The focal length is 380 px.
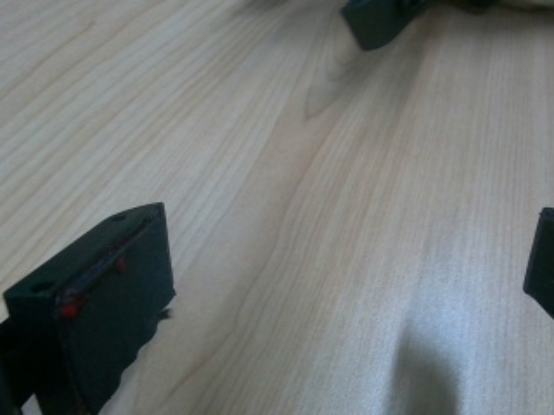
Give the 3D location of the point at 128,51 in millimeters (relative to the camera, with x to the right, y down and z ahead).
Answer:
(-74, -79, 198)

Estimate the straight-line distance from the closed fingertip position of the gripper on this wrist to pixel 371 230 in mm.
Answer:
30

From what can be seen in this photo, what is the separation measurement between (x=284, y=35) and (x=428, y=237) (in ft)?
0.47

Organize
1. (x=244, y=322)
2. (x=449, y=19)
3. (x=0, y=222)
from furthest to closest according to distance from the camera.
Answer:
(x=449, y=19) → (x=0, y=222) → (x=244, y=322)

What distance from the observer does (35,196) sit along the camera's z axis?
14.4cm

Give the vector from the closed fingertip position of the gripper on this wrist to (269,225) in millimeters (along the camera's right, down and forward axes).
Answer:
(-23, -1, 27)

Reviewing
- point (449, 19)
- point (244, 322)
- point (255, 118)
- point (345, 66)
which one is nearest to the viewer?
point (244, 322)

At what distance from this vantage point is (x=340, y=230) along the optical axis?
13.8cm

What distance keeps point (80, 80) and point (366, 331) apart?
0.17 metres

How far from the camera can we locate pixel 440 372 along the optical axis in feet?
0.36

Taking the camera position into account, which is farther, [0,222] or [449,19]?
[449,19]

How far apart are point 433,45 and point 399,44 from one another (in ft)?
0.07

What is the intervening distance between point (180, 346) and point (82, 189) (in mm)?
73

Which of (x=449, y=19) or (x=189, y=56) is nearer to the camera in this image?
(x=189, y=56)

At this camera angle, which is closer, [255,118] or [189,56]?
[255,118]

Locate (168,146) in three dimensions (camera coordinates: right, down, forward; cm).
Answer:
(-4.4, -2.5, 16.0)

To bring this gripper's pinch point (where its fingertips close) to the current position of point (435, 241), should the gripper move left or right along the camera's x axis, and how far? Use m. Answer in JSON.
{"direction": "right", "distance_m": 0.039}

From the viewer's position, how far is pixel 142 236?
7.8cm

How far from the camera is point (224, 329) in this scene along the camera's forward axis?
0.12m

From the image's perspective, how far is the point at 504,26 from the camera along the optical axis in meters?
0.23

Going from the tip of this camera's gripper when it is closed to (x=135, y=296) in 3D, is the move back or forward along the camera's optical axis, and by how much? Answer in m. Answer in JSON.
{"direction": "back", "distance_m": 0.036}

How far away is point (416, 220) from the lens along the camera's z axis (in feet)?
0.46

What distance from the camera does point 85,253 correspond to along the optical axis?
68 millimetres

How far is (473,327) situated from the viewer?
0.12m

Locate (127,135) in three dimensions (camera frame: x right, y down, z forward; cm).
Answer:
(-6.2, -3.0, 16.3)

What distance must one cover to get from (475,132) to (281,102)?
0.306 ft
